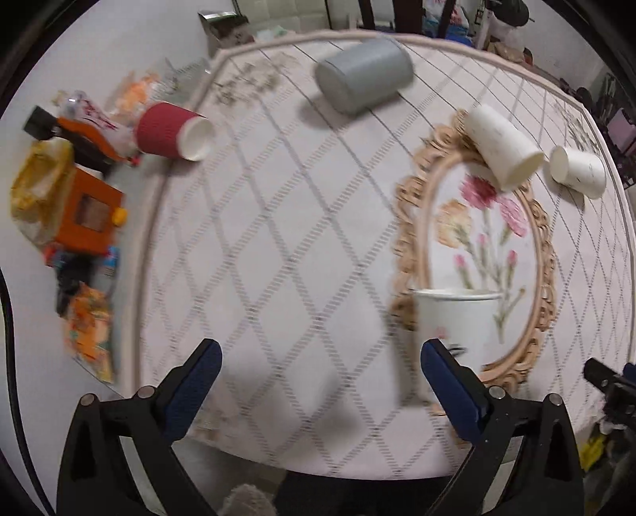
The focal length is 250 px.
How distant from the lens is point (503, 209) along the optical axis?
211mm

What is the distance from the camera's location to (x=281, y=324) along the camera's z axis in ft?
0.741

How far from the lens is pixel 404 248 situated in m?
0.221

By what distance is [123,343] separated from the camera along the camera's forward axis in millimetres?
252

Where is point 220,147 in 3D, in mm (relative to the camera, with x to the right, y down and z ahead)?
(-132, -161, 279)

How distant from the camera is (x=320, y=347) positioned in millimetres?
217

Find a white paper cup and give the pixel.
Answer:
(456, 322)

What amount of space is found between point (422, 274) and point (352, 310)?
0.243ft

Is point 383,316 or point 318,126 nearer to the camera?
point 383,316

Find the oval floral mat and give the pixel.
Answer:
[540,254]

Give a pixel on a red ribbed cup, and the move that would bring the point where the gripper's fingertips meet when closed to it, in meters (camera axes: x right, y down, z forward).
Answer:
[172,131], offset (-0.181, -0.203, 0.096)

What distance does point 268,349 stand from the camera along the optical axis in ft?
0.733

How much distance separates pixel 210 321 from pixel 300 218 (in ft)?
0.474

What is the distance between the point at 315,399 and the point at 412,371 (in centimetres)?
9.5

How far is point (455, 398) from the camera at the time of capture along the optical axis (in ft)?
0.241

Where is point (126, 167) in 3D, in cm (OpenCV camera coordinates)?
(-36.2, -18.8, 31.9)

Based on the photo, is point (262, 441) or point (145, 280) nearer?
point (262, 441)

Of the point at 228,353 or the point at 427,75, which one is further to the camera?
the point at 427,75

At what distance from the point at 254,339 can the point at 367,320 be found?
0.364 ft

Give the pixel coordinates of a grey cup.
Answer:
(364,75)

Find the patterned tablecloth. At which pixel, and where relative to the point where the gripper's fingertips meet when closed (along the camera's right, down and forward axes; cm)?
(278,237), offset (-4.2, -6.5, 11.2)

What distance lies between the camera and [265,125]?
0.274m
